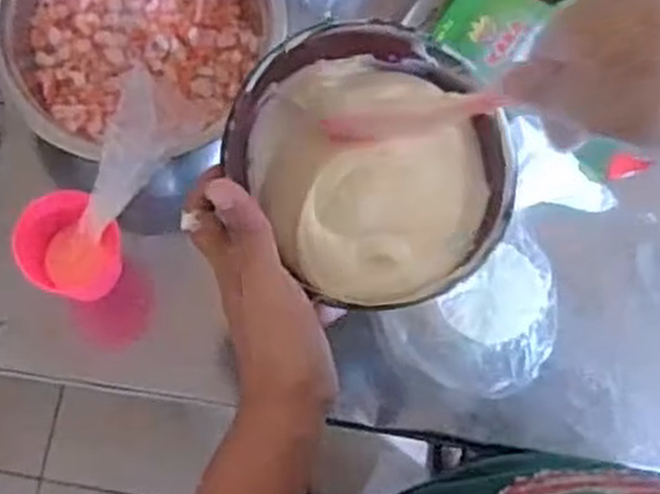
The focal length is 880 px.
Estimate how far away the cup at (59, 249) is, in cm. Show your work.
Endpoints: (66, 189), (66, 299)
Actual size ~ 8.5 cm
Size in the image = 299 - 189 = 110 px
Depth = focal length * actual size / size in the image = 880 * 8.5 / 110 = 68.0 cm
